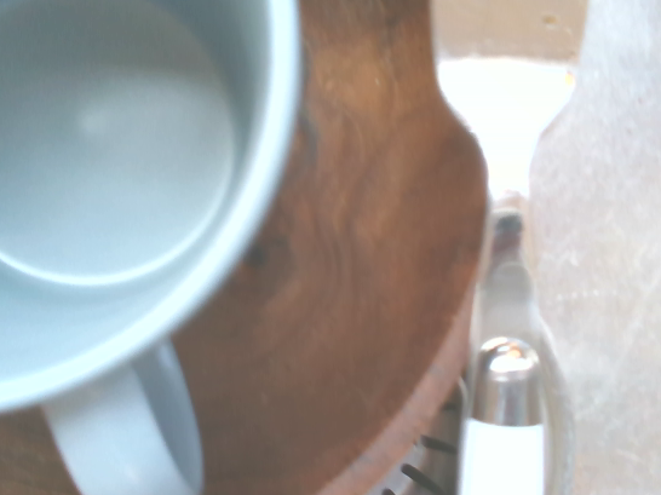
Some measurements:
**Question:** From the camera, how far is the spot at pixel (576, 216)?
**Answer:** 6.9 inches.

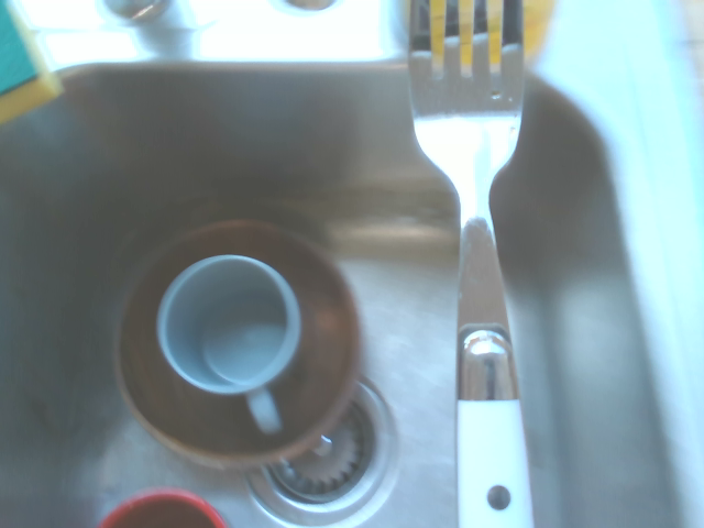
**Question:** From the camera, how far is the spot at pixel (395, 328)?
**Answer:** 20.0 inches.

